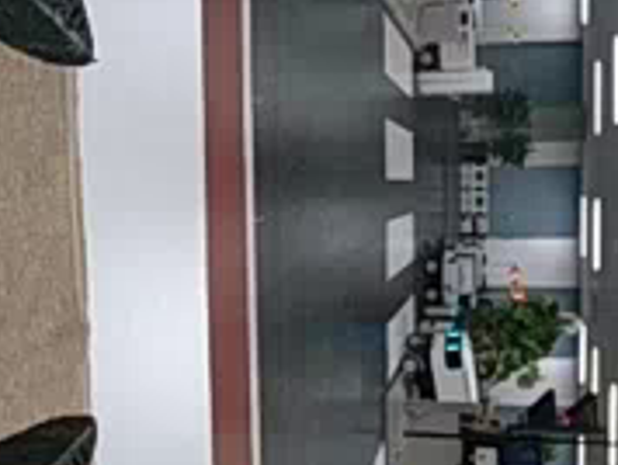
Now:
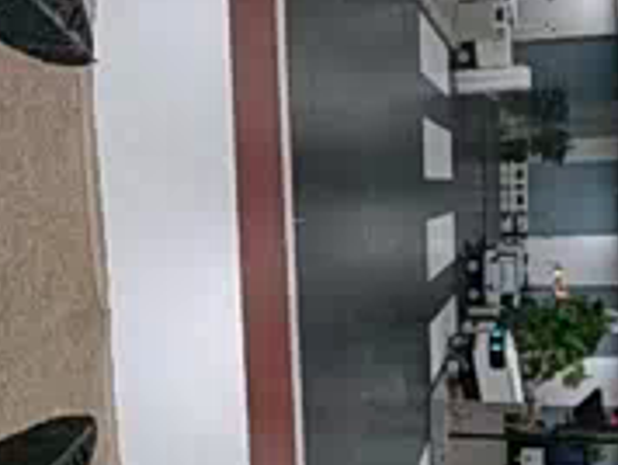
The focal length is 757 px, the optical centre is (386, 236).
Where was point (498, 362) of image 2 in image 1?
[454, 362]
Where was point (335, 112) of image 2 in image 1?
[298, 112]
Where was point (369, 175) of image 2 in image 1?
[331, 175]
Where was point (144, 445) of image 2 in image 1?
[116, 447]
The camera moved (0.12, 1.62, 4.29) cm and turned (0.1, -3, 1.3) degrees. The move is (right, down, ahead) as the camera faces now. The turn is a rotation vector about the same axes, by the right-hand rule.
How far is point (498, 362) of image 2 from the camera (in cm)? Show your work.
In image 1: (454, 362)
Lens distortion: small
With the camera's turn undone = (454, 362) rotated by (-0.1, 3, -1.3) degrees = (497, 362)
Shift in x = 497 - 498 = -1 px, too small to triangulate
Depth ≈ 739.1 cm
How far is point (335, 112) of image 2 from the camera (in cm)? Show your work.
In image 1: (298, 112)
Lens distortion: small
With the camera's turn undone = (298, 112) rotated by (-0.1, 3, -1.3) degrees = (335, 116)
Shift in y = 116 - 112 = 4 px, too small to triangulate
Depth ≈ 404.4 cm
